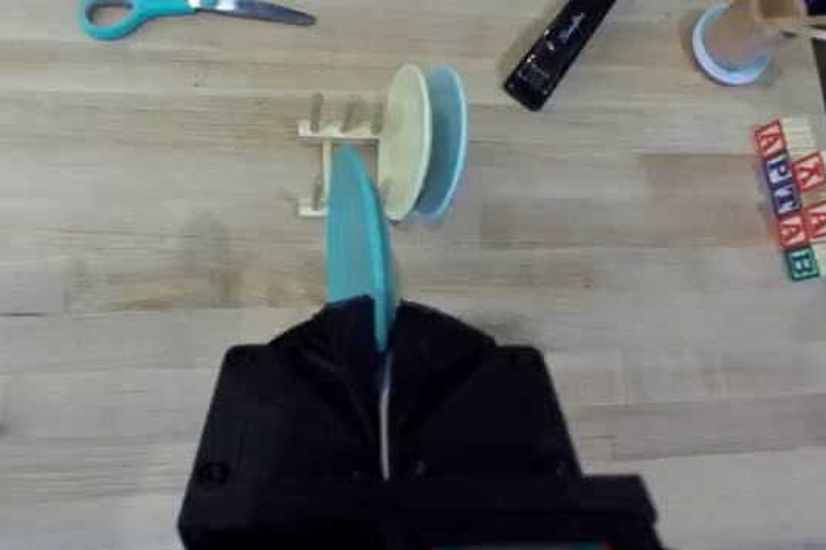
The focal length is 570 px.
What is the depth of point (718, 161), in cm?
53.7
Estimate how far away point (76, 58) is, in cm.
47.2
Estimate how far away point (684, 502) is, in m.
0.467
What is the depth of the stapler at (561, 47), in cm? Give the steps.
Real size ≈ 3.6 cm
Edges: (542, 32), (575, 58)
Size in the image = √((575 − 542)² + (58 − 32)²) = 42 px
Depth = focal length × real size ÷ size in the image = 570 × 3.6 ÷ 42 = 48.9 cm
